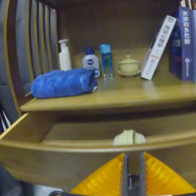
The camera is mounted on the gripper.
What's the distance to point column 170, row 100 from the camera position? Answer: 314 mm
Where along the depth axis is the countertop at column 132, row 95, counting from the camera? Answer: 367 mm
Which object has the greater depth, the rolled blue towel at column 63, row 83 or the little lidded cup at column 128, row 65? Answer: the little lidded cup
